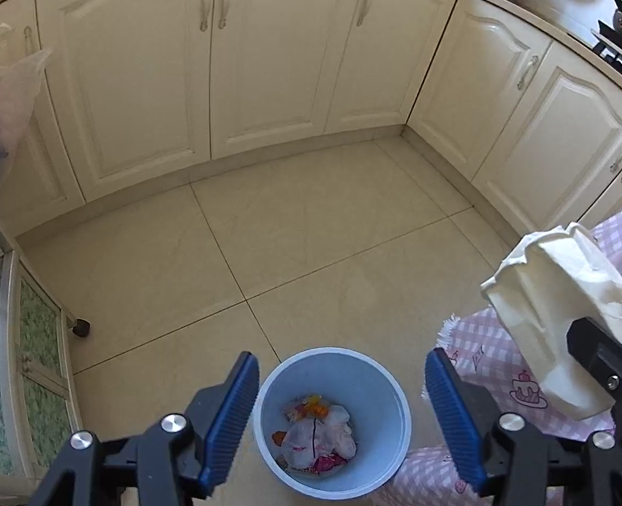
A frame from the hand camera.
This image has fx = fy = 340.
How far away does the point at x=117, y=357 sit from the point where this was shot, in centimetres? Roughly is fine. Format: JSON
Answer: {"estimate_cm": 69}
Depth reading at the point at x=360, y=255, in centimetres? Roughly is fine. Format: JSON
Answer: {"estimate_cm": 99}
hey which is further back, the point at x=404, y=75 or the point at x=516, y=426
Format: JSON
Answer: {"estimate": "point at x=404, y=75"}
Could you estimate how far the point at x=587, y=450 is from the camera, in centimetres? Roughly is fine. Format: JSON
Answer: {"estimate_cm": 5}
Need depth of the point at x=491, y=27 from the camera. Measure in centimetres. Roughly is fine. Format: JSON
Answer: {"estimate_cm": 83}
